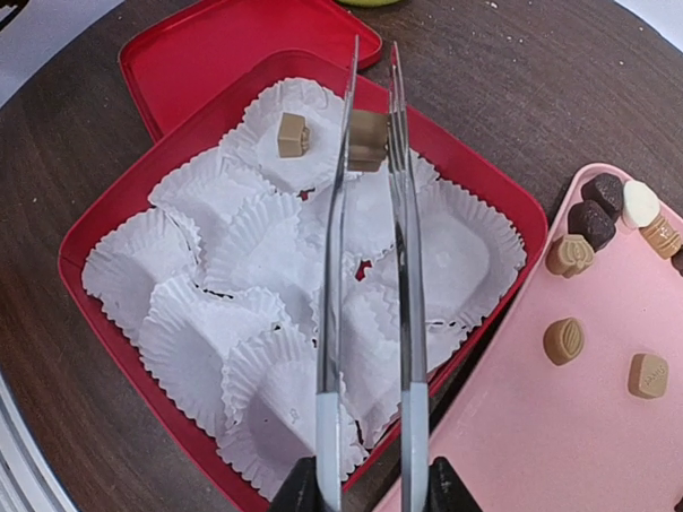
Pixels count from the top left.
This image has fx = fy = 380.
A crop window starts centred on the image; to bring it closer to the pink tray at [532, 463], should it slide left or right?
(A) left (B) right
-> (B) right
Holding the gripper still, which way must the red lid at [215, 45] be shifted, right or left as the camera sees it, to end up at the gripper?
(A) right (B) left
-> (A) right
